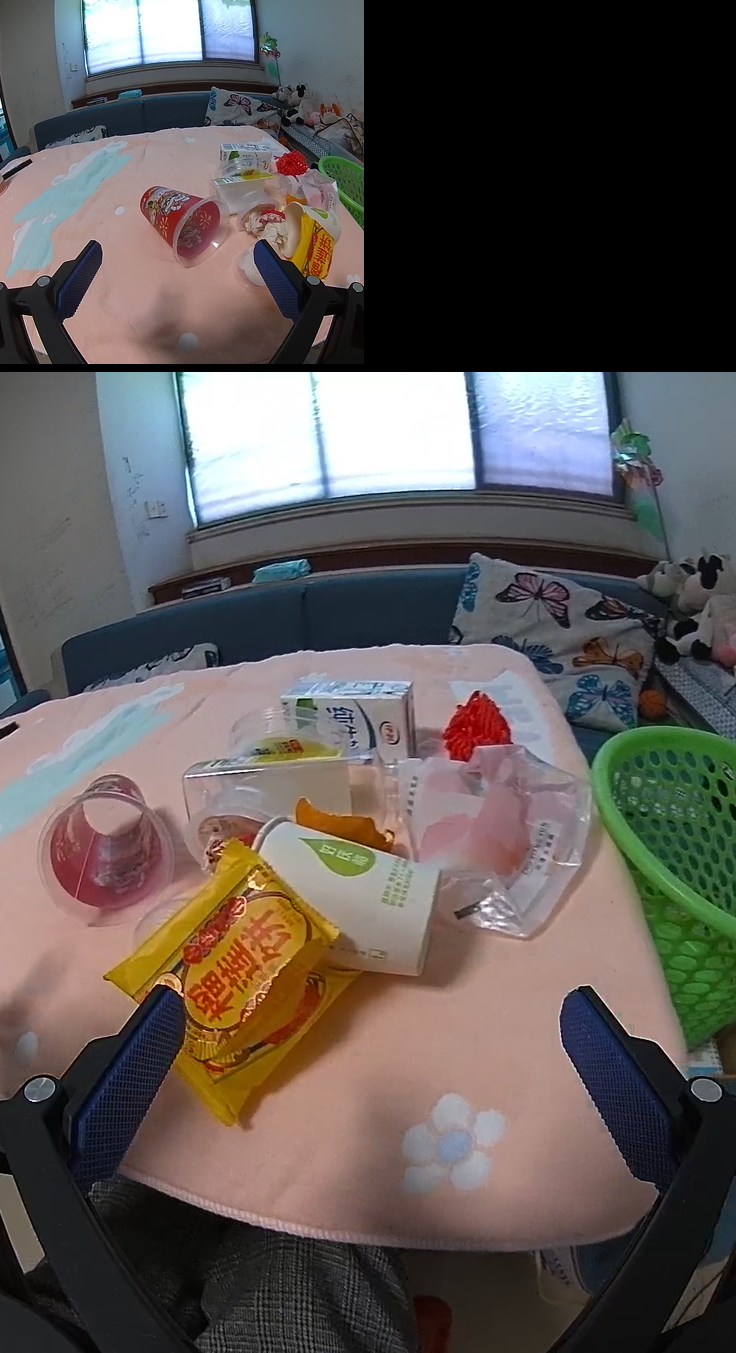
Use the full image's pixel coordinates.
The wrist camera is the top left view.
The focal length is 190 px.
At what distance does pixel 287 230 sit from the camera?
20.9 cm

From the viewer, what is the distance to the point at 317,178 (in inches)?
11.96

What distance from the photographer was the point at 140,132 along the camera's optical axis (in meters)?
1.388

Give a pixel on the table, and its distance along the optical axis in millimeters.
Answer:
(122, 310), 171 millimeters

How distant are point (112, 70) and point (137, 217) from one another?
2.085m

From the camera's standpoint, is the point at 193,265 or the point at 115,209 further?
the point at 115,209

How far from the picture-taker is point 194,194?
0.353 m

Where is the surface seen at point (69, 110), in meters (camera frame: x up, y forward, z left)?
(0.683, 1.442, 1.047)

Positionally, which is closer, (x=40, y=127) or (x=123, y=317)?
(x=123, y=317)

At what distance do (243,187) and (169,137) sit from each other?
1.313 ft

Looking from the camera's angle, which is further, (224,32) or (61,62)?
(224,32)

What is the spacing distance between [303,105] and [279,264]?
149.6 centimetres

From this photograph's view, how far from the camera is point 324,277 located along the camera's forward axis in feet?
0.468

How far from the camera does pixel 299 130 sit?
115.6cm

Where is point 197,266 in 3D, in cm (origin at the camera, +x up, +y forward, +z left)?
(-10.7, 22.4, -2.1)

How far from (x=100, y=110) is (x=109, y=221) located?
4.217ft

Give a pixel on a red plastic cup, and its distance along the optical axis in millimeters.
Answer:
[183,222], 189 millimeters

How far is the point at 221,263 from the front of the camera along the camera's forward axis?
0.737 ft

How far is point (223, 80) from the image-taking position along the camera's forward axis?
5.722 ft
